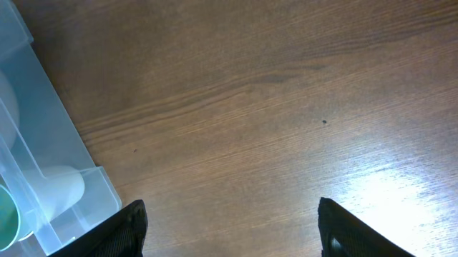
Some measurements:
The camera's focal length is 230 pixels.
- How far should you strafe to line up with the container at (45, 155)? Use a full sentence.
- Measured left/right from the fingertips, the container at (45, 155) sits 27.1 cm to the left.
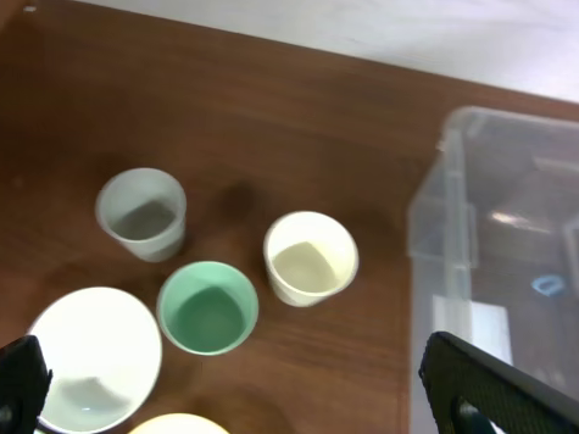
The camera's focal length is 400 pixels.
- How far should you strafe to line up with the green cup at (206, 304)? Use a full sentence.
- Measured left/right from the fingertips, the green cup at (206, 304) sits 3.2 cm to the left.
